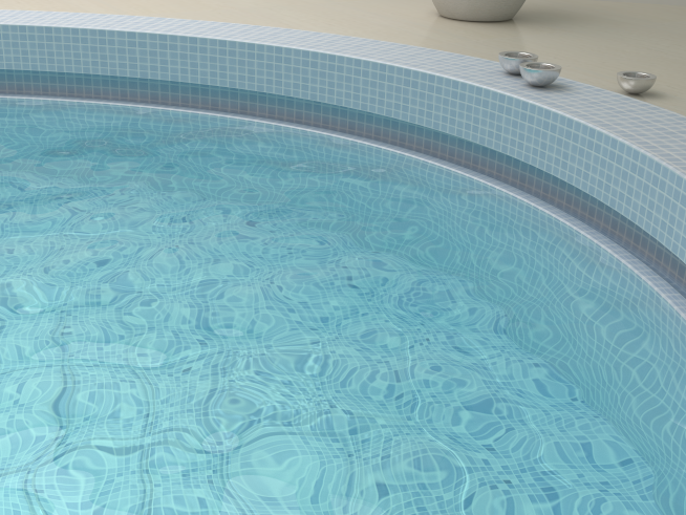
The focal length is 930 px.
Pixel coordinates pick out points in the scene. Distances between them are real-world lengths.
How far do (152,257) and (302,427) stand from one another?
92 cm

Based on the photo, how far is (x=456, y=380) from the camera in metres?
2.06

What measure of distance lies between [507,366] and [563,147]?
3.34 ft

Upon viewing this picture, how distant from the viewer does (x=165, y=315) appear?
228cm

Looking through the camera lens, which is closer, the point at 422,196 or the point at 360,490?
the point at 360,490

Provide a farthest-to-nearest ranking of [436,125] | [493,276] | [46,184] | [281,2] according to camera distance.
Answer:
[281,2]
[436,125]
[46,184]
[493,276]

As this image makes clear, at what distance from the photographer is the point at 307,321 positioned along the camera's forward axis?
2280mm

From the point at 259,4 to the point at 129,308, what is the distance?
3.26 meters

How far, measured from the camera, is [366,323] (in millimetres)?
2283

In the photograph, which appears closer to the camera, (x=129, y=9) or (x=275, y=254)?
(x=275, y=254)

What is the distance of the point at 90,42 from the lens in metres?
3.97

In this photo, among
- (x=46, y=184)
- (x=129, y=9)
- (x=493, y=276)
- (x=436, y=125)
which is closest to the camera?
(x=493, y=276)

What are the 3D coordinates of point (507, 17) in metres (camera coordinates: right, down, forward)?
(0.86, -1.26, 4.87)

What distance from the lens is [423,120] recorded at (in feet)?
11.3

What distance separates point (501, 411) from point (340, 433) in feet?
1.15

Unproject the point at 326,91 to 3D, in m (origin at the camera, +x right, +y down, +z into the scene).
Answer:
(-0.07, -0.66, 3.68)

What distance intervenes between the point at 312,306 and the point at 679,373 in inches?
34.3

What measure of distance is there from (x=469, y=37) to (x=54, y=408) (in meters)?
3.13

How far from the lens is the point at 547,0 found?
5.64 m

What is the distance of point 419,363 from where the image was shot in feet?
6.95

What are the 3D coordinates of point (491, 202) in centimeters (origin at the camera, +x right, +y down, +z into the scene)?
(49, -18, 310)

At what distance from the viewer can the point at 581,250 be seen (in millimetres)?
2761

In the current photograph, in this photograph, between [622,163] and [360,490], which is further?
[622,163]
